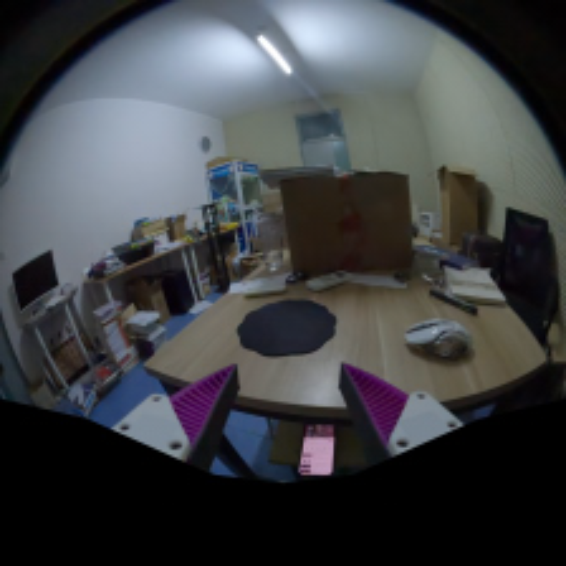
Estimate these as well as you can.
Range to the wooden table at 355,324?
41.1 cm

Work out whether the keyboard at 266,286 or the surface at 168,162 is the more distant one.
the surface at 168,162

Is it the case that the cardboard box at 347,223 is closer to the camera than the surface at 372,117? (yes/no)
yes

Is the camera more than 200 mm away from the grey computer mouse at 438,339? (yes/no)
yes

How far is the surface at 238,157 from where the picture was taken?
379.0 cm

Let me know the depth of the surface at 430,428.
6.2 cm

